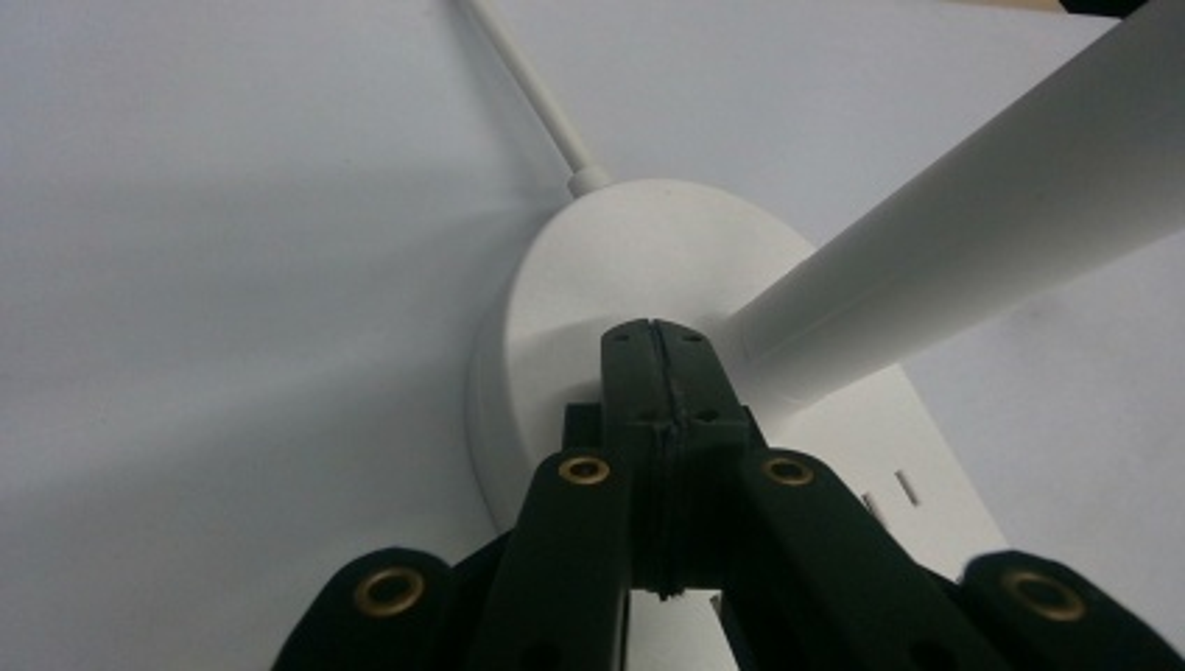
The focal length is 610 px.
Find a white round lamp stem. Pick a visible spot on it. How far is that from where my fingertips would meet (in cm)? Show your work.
Where the fingertips would meet: at (647, 370), depth ≈ 11.2 cm
White round lamp stem: at (1055, 191), depth ≈ 6.5 cm
Forward = object depth - fingertip depth = 6.5 - 11.2 = -4.7 cm
Right of the fingertips ≈ 4.0 cm
Down from the fingertips ≈ -2.2 cm
Straight-line distance = √(forward² + right² + down²) = √((-4.7)² + 4.0² + (-2.2)²) = 6.6 cm
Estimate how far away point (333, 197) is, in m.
0.137
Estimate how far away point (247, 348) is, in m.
0.116
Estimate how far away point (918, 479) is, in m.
0.133
